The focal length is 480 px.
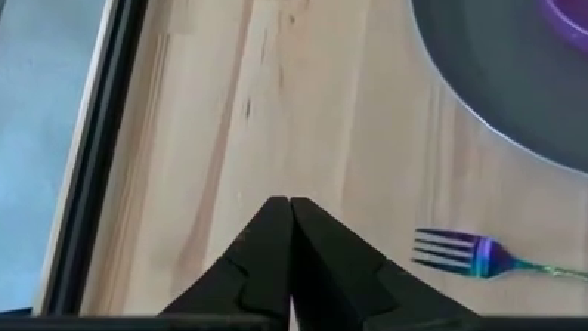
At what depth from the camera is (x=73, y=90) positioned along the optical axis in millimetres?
1443

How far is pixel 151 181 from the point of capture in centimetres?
36.2

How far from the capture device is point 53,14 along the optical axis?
1.534 metres

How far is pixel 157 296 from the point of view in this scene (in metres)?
0.345

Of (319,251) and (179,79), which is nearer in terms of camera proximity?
(319,251)

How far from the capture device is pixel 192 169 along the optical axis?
354mm

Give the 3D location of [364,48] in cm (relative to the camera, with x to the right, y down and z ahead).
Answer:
(4.8, -8.1, 33.1)

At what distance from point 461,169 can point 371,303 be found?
0.255 m

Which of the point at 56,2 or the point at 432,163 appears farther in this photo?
the point at 56,2

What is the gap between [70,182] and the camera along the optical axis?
36.7 cm

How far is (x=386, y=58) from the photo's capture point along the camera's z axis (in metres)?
0.326

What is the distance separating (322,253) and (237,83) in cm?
29.1

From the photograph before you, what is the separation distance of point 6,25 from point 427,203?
177.5cm

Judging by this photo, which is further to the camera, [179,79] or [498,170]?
[179,79]

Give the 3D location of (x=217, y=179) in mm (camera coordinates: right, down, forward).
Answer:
(-56, 10, 346)

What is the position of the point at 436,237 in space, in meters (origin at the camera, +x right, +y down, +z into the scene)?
(0.085, 0.043, 0.299)

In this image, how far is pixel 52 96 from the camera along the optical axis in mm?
1464

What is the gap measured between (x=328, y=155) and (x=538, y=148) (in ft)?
0.405

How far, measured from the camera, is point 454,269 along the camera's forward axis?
0.293 meters

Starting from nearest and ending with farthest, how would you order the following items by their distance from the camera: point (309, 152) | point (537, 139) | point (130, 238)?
1. point (537, 139)
2. point (309, 152)
3. point (130, 238)

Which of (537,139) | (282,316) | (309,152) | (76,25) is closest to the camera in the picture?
(282,316)

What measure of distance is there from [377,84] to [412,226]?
0.313ft

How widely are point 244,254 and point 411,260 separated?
0.242 metres
